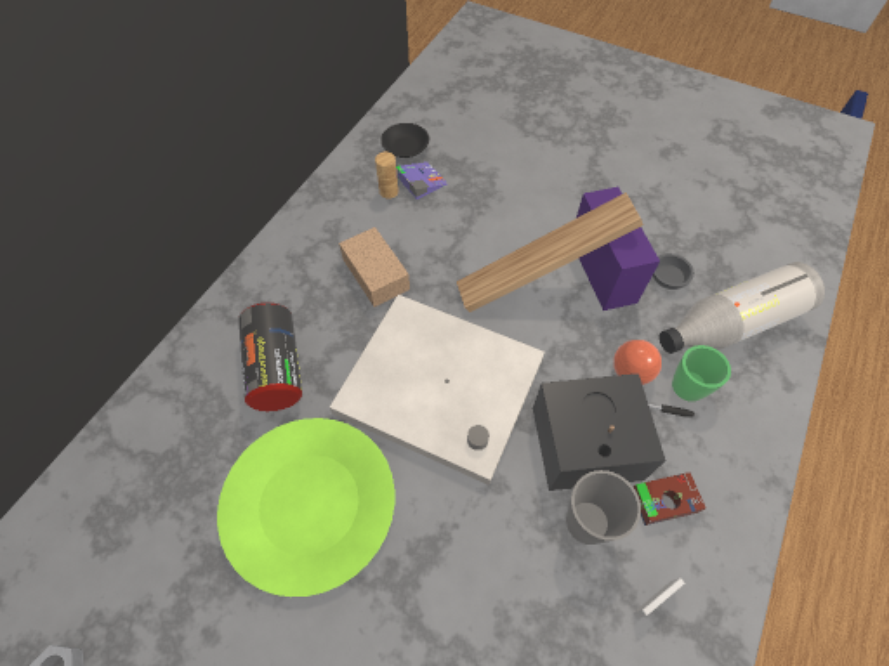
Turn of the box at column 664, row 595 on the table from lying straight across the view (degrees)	34°
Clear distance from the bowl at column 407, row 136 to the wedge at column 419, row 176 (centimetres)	1.3 cm
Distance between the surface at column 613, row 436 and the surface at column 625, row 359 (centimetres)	11.6 cm
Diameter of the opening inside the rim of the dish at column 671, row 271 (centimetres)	4.8 cm
